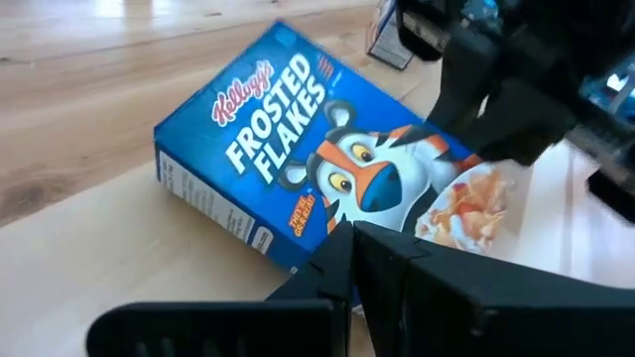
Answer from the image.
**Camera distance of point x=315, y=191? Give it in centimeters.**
The depth is 11.4 centimeters.

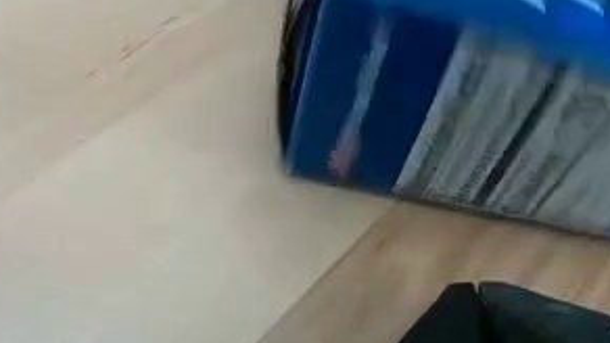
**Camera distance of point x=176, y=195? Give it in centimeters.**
The depth is 11.1 centimeters.

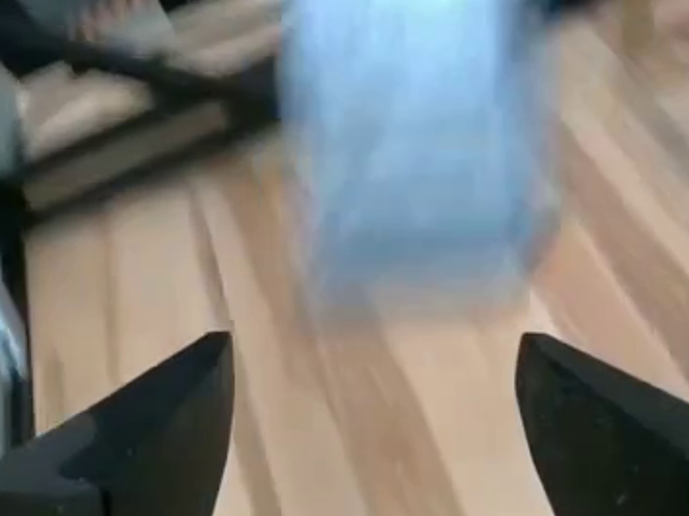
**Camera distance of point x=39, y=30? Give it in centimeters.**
The depth is 36.1 centimeters.

